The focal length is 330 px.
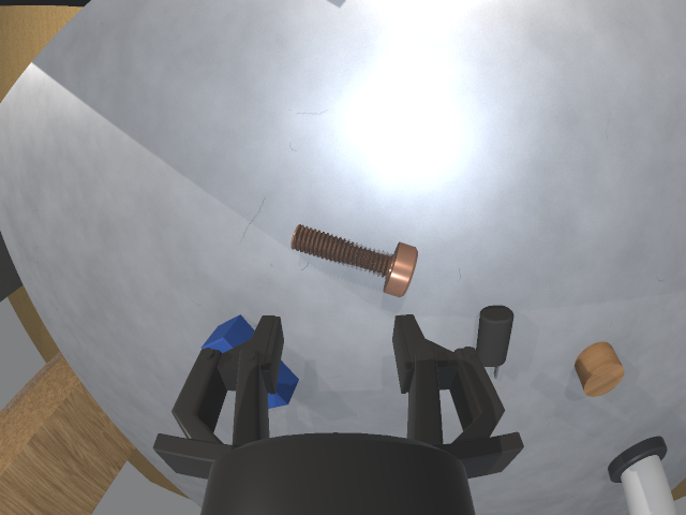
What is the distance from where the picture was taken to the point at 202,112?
0.587 feet

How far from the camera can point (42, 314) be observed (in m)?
0.38

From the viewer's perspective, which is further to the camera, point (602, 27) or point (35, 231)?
point (35, 231)

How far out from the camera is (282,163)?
0.18 meters

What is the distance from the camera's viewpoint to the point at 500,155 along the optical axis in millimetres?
156

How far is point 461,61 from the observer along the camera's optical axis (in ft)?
0.45

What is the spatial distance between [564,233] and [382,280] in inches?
4.74

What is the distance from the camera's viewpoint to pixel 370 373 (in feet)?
0.82

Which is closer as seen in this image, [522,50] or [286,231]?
[522,50]

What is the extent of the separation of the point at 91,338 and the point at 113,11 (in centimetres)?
40.0

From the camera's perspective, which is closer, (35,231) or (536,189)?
(536,189)

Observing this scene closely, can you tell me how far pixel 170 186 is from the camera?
20.9cm

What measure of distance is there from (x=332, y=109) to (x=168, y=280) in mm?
196

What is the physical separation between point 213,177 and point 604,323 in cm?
29.7

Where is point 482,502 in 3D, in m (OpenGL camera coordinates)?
(0.198, -0.346, -0.338)

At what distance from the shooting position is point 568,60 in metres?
0.12

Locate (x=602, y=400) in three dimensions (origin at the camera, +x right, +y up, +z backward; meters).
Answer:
(0.245, -0.135, -0.216)
